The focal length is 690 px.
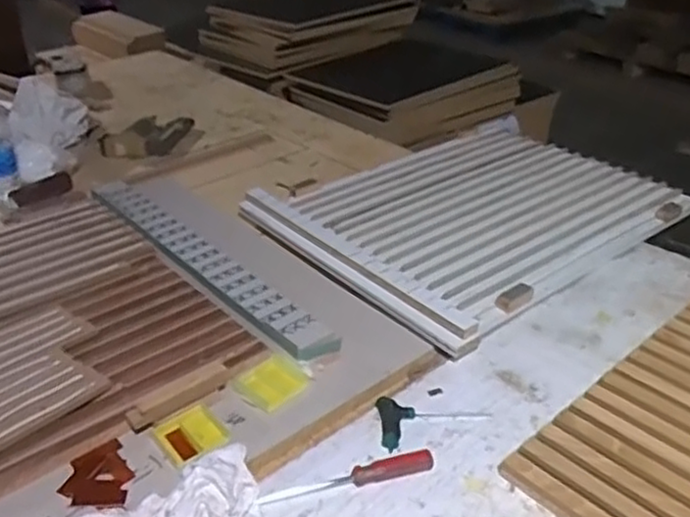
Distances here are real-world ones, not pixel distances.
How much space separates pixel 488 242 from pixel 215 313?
0.448 metres

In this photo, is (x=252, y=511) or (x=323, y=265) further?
(x=323, y=265)

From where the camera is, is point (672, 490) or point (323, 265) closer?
point (672, 490)

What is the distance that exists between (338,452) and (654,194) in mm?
767

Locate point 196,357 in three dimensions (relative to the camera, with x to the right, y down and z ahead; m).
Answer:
(-0.179, 0.120, 0.834)

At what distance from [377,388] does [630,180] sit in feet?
2.285

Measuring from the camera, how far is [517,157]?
133.5 centimetres

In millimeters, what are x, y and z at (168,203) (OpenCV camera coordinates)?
(-296, -93, 1156)

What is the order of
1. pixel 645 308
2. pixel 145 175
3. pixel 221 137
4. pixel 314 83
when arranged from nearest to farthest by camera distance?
pixel 645 308, pixel 145 175, pixel 221 137, pixel 314 83

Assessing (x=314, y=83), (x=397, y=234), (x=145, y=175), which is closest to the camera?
(x=397, y=234)

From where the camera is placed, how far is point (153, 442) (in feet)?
2.442

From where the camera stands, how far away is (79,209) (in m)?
1.137

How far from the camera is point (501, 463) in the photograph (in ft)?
2.382

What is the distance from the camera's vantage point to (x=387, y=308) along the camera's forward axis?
2.907 ft

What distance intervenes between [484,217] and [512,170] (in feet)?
0.597

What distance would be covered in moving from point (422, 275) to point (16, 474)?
57.3 cm

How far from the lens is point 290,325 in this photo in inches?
33.55

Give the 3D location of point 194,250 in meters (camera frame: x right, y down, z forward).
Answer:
(-0.220, -0.012, 1.009)

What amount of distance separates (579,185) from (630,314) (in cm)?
35.6

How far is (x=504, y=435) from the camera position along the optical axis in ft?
2.513

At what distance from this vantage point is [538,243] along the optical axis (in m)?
1.081

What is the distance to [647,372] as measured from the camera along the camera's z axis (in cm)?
81.4

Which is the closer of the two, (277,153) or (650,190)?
(650,190)
